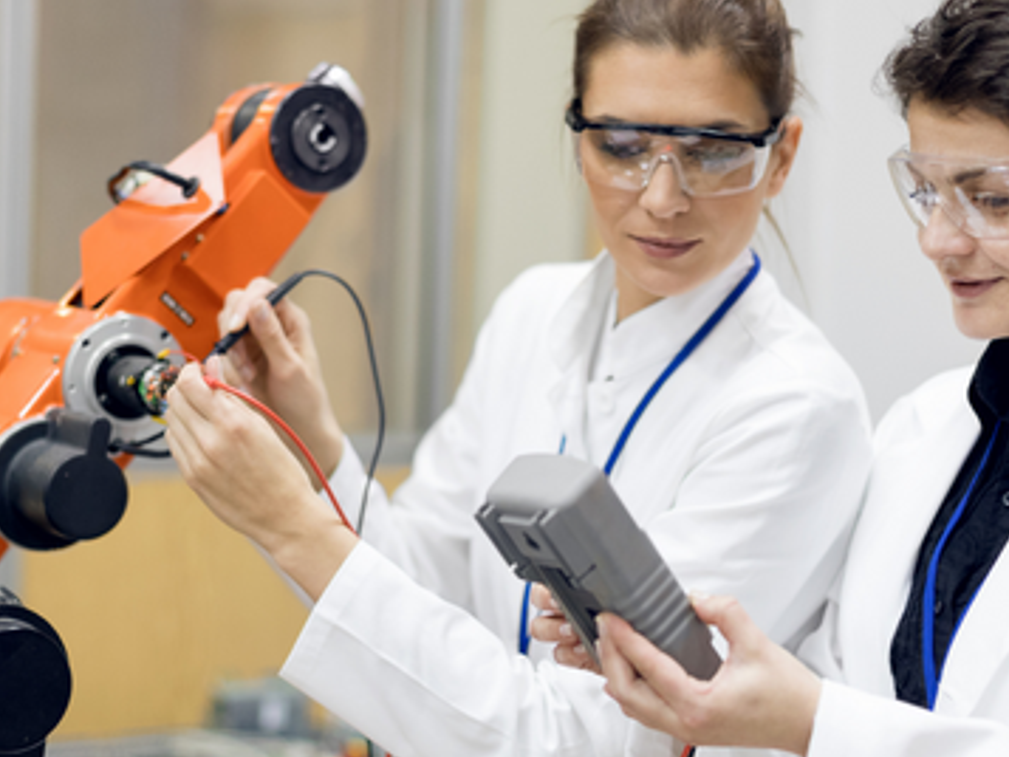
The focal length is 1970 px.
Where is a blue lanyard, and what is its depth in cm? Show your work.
Position in the image: (637, 416)
Edge pixels: (518, 651), (753, 252)
Span in pixels = √((753 − 518)² + (651 − 252)²) = 463 px
True span ≈ 32.4 cm
Distance = focal length × true span ÷ span in pixels = 1970 × 32.4 ÷ 463 = 137.9 cm
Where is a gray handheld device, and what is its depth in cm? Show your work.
Position in the image: (592, 555)
Edge pixels: (501, 475), (716, 670)
Span in pixels = √((716 − 501)² + (670 − 475)²) = 290 px
True span ≈ 14.8 cm
Distance = focal length × true span ÷ span in pixels = 1970 × 14.8 ÷ 290 = 100.5 cm
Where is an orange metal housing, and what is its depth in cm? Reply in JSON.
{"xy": [43, 334], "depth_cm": 121.8}
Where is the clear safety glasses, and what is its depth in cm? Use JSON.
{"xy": [999, 187], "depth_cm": 111.8}
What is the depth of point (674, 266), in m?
1.359
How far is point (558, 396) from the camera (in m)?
1.458
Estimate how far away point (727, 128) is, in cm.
131.2
